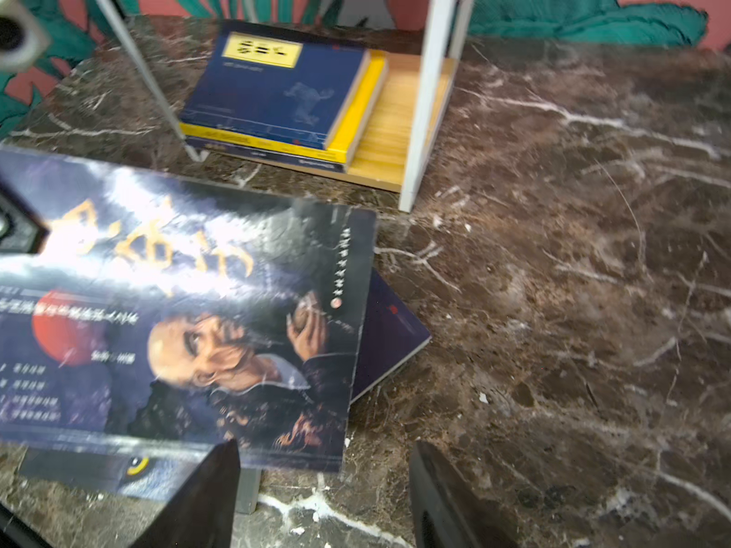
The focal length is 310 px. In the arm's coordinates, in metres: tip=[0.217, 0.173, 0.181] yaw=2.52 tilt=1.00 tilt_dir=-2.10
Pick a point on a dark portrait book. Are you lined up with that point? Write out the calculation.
Dark portrait book: pixel (171, 335)
Spot straight below the gripper: (341, 466)
Offset right in the image ~ -0.094 m
Offset up in the image ~ 0.063 m
Image right, in the arm's axes = (cos(yaw), sin(yaw)) = (cos(2.52), sin(2.52)) = (-0.813, 0.582)
Image up, in the arm's axes = (-sin(yaw), cos(yaw)) = (-0.582, -0.813)
Move = offset right * image right + offset up * image up = -0.094 * (-0.813, 0.582) + 0.063 * (-0.582, -0.813) = (0.040, -0.106) m
New position = tip + move = (0.217, 0.173) + (0.040, -0.106) = (0.257, 0.067) m
Length of the move = sqrt(0.040**2 + (-0.106)**2) = 0.113 m
Lined up (within 0.02 m)? 0.113 >= 0.02, so no
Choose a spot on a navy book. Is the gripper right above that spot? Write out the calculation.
Navy book: pixel (280, 78)
Spot straight below the gripper: (341, 466)
Offset right in the image ~ -0.051 m
Offset up in the image ~ 0.347 m
Image right, in the arm's axes = (cos(yaw), sin(yaw)) = (cos(2.52), sin(2.52)) = (-0.813, 0.582)
Image up, in the arm's axes = (-sin(yaw), cos(yaw)) = (-0.582, -0.813)
Move = offset right * image right + offset up * image up = -0.051 * (-0.813, 0.582) + 0.347 * (-0.582, -0.813) = (-0.160, -0.312) m
New position = tip + move = (0.217, 0.173) + (-0.160, -0.312) = (0.057, -0.139) m
Length of the move = sqrt((-0.160)**2 + (-0.312)**2) = 0.351 m
Lined up (within 0.02 m)? 0.351 >= 0.02, so no
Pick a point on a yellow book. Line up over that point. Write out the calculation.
Yellow book: pixel (338, 153)
Spot straight below the gripper: (341, 466)
Offset right in the image ~ 0.007 m
Offset up in the image ~ 0.249 m
Image right, in the arm's axes = (cos(yaw), sin(yaw)) = (cos(2.52), sin(2.52)) = (-0.813, 0.582)
Image up, in the arm's axes = (-sin(yaw), cos(yaw)) = (-0.582, -0.813)
Move = offset right * image right + offset up * image up = 0.007 * (-0.813, 0.582) + 0.249 * (-0.582, -0.813) = (-0.151, -0.198) m
New position = tip + move = (0.217, 0.173) + (-0.151, -0.198) = (0.066, -0.025) m
Length of the move = sqrt((-0.151)**2 + (-0.198)**2) = 0.249 m
Lined up before the move (within 0.02 m)? 0.249 >= 0.02, so no
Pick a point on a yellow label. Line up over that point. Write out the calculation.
Yellow label: pixel (247, 48)
Spot straight below the gripper: (341, 466)
Offset right in the image ~ -0.091 m
Offset up in the image ~ 0.398 m
Image right, in the arm's axes = (cos(yaw), sin(yaw)) = (cos(2.52), sin(2.52)) = (-0.813, 0.582)
Image up, in the arm's axes = (-sin(yaw), cos(yaw)) = (-0.582, -0.813)
Move = offset right * image right + offset up * image up = -0.091 * (-0.813, 0.582) + 0.398 * (-0.582, -0.813) = (-0.158, -0.377) m
New position = tip + move = (0.217, 0.173) + (-0.158, -0.377) = (0.059, -0.204) m
Length of the move = sqrt((-0.158)**2 + (-0.377)**2) = 0.409 m
Lined up before the move (within 0.02 m)? 0.409 >= 0.02, so no
